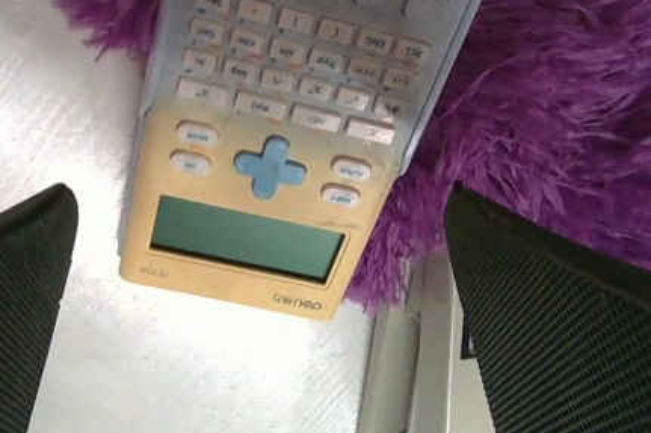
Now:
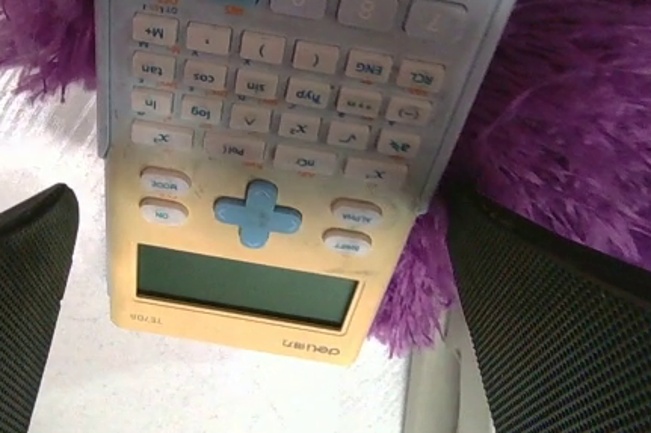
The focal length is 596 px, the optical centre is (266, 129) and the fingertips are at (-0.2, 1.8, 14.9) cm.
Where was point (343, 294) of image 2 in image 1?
[331, 248]
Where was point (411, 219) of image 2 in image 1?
[393, 176]
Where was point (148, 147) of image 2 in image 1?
[189, 101]
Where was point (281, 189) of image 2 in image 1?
[293, 144]
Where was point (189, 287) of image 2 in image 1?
[198, 240]
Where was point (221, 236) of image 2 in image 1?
[236, 187]
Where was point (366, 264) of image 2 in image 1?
[353, 218]
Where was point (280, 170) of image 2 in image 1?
[294, 127]
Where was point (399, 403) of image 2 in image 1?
[361, 371]
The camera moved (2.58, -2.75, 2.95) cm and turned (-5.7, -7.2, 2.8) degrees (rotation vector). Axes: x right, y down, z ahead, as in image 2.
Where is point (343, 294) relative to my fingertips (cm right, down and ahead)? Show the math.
Same point in image 1: (331, 248)
Lens distortion: small
Corrected for the turn = (331, 248) rotated by (5.7, 7.2, -2.8) degrees = (411, 184)
Shift in y = 184 − 294 = -110 px
Pixels from centre = 184 − 129 = 55 px
Depth = (focal length × move down − pixels from centre × move ahead) ÷ shift = (596 × (-2.75) − 55 × 2.95) ÷ (-110) = (-1639 − 162.25) ÷ (-110) = -1801.25 ÷ (-110) = 16.4 cm
Right of the camera = (x − centre x) × depth ÷ focal length = (343 − 266) × 16.4 ÷ 596 = 2.1 cm
Down from the camera = (y − centre y) × depth ÷ focal length = (294 − 129) × 16.4 ÷ 596 = 4.5 cm
From the fingertips = (right, down, depth) − fingertips = (2.1, 4.5, 16.4) − (-0.2, 1.8, 14.9) = (2.3, 2.7, 1.5) cm
Between the fingers? no
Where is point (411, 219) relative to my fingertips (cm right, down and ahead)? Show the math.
Same point in image 1: (393, 176)
Lens distortion: small
Corrected for the turn = (393, 176) rotated by (5.7, 7.2, -2.8) degrees = (474, 109)
Shift in y = 109 − 219 = -110 px
Pixels from centre = 109 − 129 = -20 px
Depth = (focal length × move down − pixels from centre × move ahead) ÷ shift = (596 × (-2.75) − (-20) × 2.95) ÷ (-110) = (-1639 − (-59)) ÷ (-110) = -1580 ÷ (-110) = 14.4 cm
Right of the camera = (x − centre x) × depth ÷ focal length = (411 − 266) × 14.4 ÷ 596 = 3.5 cm
Down from the camera = (y − centre y) × depth ÷ focal length = (219 − 129) × 14.4 ÷ 596 = 2.2 cm
From the fingertips = (right, down, depth) − fingertips = (3.5, 2.2, 14.4) − (-0.2, 1.8, 14.9) = (3.7, 0.4, -0.5) cm
Between the fingers? maybe
